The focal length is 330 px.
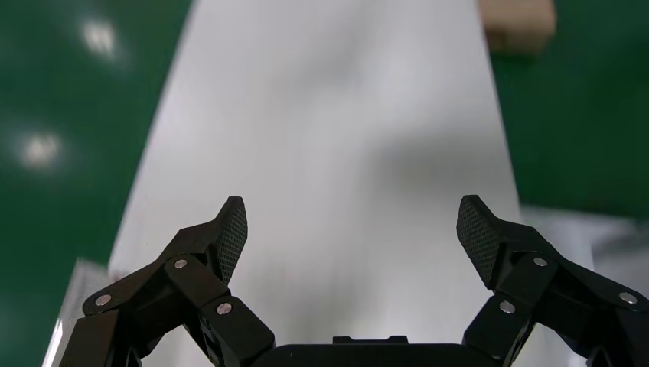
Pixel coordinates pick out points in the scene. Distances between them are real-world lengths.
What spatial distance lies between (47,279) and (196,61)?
1.100 ft

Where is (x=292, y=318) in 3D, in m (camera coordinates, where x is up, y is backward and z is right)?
(-0.144, -0.366, -0.036)

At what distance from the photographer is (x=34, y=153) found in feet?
1.48

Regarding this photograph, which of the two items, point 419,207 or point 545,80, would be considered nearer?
point 419,207

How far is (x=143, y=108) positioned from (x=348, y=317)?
40.8 centimetres

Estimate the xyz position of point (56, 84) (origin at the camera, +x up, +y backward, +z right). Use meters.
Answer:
(0.151, -0.484, -0.395)

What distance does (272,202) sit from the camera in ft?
1.32

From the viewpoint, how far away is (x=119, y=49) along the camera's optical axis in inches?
20.11

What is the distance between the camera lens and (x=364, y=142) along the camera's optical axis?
423 mm

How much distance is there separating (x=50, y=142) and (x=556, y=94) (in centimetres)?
77.8

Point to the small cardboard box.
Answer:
[516,23]

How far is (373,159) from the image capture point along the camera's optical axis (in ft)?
1.37

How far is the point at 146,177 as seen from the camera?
0.41 metres

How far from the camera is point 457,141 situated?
16.22 inches

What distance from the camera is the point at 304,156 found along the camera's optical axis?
0.42 m

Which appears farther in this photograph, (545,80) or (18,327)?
(545,80)

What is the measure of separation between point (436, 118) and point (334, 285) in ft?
0.79
